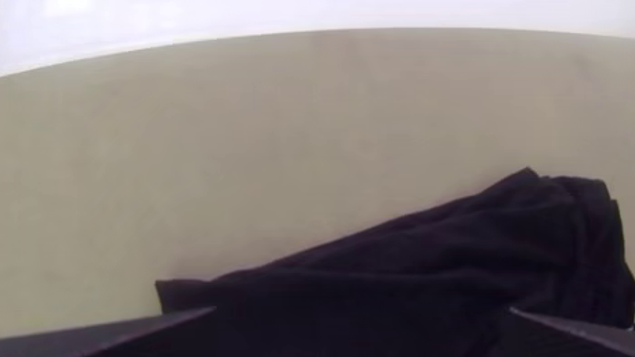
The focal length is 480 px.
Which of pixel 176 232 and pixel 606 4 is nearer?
pixel 176 232

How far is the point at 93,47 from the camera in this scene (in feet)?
1.52

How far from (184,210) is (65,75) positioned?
0.449 ft

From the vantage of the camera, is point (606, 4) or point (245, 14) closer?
point (245, 14)

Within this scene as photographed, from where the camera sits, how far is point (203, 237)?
298mm

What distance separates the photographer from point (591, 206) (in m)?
0.33

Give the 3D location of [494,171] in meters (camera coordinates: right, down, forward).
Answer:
(0.150, -0.007, 0.385)

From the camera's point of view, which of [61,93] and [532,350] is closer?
[532,350]

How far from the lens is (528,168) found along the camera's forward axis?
38.3 centimetres

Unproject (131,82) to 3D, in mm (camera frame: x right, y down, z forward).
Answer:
(-134, -70, 320)

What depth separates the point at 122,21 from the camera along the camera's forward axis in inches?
17.63

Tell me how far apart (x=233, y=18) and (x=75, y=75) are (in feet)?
0.78

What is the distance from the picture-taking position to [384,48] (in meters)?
0.40

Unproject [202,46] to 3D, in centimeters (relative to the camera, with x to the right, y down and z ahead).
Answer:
(-8.9, -10.1, 34.7)

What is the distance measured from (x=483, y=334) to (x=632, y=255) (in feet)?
0.74

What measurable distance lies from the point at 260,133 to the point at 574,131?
0.32 metres

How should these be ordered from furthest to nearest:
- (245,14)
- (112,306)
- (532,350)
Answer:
(245,14) > (112,306) > (532,350)

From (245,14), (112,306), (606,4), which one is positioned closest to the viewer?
(112,306)

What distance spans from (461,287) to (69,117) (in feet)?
0.98

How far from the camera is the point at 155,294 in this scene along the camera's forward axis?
10.87 inches

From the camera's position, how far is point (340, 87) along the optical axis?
0.37m

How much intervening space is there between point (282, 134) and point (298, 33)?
9.4 cm

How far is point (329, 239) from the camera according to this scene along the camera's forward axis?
32.1 centimetres
